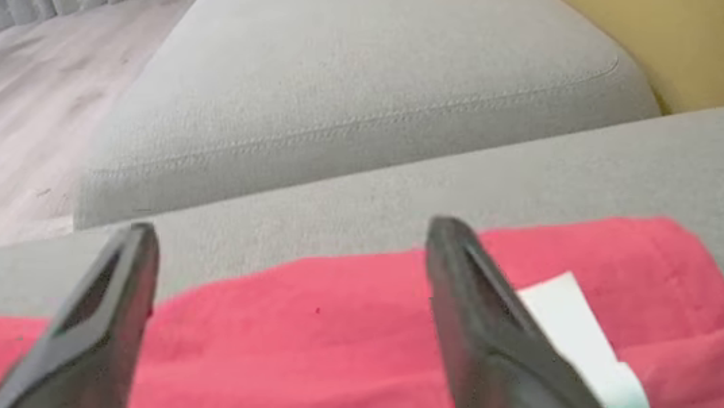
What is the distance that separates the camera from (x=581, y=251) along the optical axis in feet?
0.804

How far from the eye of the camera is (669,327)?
220mm

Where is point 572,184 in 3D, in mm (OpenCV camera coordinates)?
(107, -10, 358)

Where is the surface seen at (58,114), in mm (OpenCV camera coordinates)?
(-909, -269, 1905)

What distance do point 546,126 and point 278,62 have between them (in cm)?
27.2

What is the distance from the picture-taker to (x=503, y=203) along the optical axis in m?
0.351

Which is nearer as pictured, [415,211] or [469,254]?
[469,254]

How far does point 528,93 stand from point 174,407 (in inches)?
18.19

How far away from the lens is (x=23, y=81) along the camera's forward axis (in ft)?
7.713

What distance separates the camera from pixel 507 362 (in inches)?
3.22

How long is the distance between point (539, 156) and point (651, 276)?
0.577ft

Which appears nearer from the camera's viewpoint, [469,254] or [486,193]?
[469,254]

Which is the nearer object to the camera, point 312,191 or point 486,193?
point 486,193

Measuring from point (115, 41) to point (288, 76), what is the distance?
226.5 centimetres

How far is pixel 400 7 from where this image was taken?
0.783 meters

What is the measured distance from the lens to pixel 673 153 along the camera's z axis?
37.5cm

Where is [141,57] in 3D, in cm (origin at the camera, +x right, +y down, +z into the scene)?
(-79.3, -52.7, 231.2)

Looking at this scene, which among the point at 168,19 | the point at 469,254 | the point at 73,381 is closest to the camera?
the point at 73,381

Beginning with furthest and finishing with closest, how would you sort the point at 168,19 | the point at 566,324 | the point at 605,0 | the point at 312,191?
the point at 168,19
the point at 605,0
the point at 312,191
the point at 566,324

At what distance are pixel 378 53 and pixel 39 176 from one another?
1.149m

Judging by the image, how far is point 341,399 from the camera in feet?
0.689

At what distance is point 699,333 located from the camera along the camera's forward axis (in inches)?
8.55

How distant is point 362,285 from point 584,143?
8.43 inches
